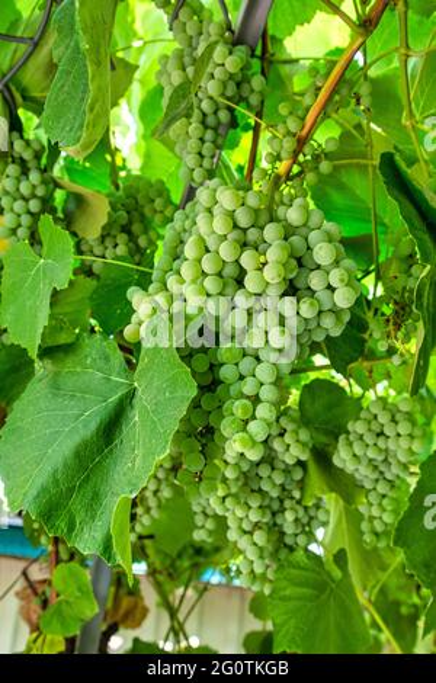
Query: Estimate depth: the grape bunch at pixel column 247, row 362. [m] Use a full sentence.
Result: Seen from the camera, the grape bunch at pixel column 247, row 362 lies at a depth of 0.727m.
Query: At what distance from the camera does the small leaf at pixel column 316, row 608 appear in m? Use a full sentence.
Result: The distance from the camera to the small leaf at pixel column 316, row 608 is 1.057m.
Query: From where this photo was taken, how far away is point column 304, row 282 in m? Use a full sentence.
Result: From the lens, point column 304, row 282 is about 0.720m away.
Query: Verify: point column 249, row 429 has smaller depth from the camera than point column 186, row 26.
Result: yes
